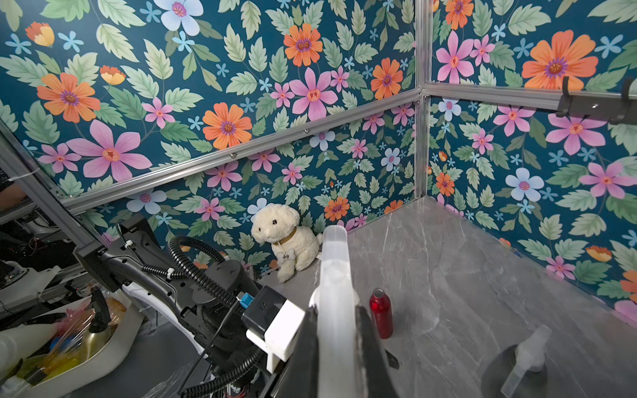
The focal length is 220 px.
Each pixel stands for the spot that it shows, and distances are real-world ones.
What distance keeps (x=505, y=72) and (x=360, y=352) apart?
0.692 metres

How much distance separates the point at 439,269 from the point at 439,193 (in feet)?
1.031

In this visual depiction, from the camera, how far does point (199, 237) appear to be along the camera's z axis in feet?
2.233

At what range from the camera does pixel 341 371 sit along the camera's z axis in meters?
0.067

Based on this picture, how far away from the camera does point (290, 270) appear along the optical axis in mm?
704

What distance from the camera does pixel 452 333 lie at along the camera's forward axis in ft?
1.649

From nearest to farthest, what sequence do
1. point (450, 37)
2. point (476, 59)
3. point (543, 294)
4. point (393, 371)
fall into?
point (393, 371) → point (543, 294) → point (476, 59) → point (450, 37)

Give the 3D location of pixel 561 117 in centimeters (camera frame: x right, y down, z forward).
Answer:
(43.8, -13.5, 42.2)

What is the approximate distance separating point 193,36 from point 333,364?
25.25 inches

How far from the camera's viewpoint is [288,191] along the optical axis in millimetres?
734

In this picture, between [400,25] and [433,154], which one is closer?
[400,25]

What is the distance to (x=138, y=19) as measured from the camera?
453 millimetres

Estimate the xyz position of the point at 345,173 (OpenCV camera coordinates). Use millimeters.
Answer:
(59, -67, 792)

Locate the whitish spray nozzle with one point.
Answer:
(333,275)

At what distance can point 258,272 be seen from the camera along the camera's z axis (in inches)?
30.77

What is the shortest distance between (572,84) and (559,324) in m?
0.464

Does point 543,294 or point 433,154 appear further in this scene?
point 433,154

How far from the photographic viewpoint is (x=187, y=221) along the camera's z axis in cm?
64.8
